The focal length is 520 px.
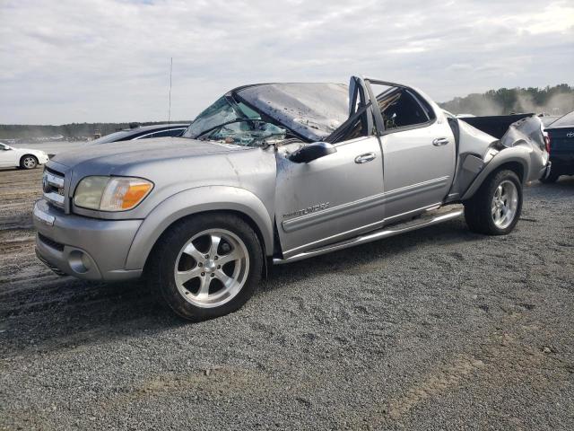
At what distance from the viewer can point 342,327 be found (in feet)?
11.4

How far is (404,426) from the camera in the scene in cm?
239

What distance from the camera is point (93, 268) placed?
10.8 feet

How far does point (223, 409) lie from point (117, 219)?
141cm

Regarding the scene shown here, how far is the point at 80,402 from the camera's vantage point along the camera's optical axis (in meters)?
2.63

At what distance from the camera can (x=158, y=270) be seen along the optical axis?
340 cm

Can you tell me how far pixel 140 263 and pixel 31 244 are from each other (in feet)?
11.1

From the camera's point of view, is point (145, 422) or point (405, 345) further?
point (405, 345)

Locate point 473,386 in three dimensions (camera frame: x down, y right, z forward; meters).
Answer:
(0.90, 0.98, 2.72)

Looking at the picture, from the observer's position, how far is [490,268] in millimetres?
4652

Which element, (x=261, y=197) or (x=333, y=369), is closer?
(x=333, y=369)

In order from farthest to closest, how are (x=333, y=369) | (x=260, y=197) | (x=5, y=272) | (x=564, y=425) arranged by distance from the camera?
1. (x=5, y=272)
2. (x=260, y=197)
3. (x=333, y=369)
4. (x=564, y=425)

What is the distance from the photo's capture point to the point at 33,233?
668cm

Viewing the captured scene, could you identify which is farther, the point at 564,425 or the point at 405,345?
the point at 405,345

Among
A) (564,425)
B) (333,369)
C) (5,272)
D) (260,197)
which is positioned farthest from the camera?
(5,272)

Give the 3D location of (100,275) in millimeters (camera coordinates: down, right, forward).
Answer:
(382, -1191, 3320)

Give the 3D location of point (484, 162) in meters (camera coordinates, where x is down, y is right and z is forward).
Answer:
(-0.56, 2.06, 5.42)

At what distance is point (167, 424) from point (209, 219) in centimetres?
146

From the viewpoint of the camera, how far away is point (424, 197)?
5.00 metres

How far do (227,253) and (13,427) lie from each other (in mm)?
1737

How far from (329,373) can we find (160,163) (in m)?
1.73

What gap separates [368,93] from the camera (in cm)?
471

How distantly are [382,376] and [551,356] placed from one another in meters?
1.04
